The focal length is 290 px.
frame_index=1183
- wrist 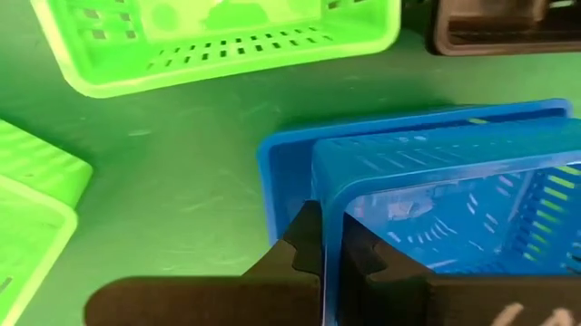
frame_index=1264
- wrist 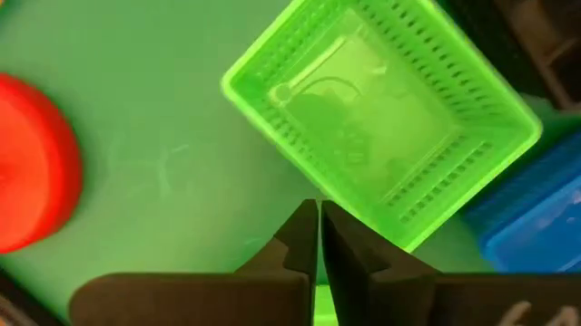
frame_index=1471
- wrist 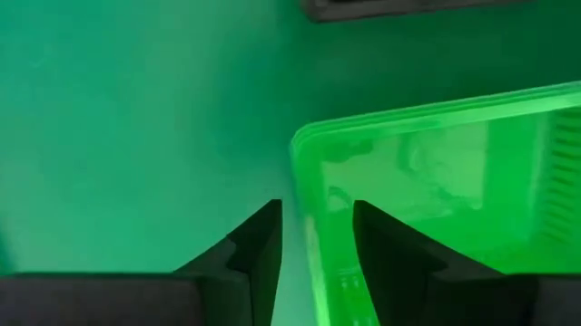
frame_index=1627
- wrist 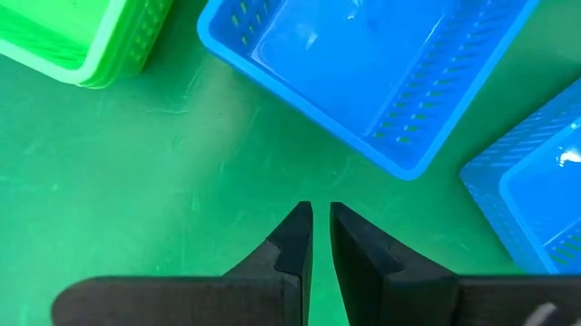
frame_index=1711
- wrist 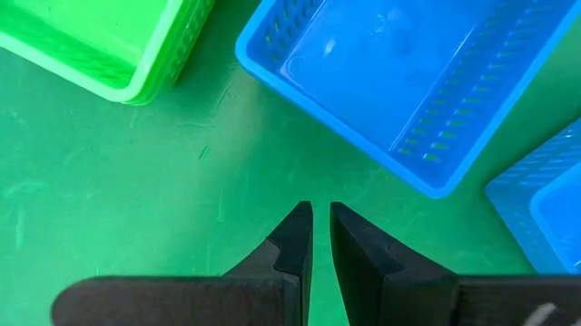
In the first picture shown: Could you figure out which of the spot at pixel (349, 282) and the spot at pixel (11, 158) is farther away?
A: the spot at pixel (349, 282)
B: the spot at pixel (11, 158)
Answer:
B
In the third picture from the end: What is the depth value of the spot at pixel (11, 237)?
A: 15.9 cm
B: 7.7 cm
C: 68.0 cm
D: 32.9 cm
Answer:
A
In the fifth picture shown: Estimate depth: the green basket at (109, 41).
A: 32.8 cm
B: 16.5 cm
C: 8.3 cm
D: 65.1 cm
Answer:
B
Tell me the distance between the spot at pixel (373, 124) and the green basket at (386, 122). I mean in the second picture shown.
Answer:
1.0 cm
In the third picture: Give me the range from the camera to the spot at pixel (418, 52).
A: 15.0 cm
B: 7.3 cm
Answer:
A
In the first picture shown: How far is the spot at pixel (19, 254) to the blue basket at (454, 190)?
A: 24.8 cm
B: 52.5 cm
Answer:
A
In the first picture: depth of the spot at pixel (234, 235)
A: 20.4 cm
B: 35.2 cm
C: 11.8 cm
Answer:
A
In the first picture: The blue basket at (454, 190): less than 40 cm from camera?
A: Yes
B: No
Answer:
A
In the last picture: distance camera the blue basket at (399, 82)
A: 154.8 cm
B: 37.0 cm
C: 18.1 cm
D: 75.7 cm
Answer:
C
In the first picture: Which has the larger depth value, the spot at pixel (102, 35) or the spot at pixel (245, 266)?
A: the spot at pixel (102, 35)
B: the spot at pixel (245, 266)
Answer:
B
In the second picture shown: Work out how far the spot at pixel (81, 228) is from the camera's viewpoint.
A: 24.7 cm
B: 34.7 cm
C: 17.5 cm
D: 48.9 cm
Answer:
A
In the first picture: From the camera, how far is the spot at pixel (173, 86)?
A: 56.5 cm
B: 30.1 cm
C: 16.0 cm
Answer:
C
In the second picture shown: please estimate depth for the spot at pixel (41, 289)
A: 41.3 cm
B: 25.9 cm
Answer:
B
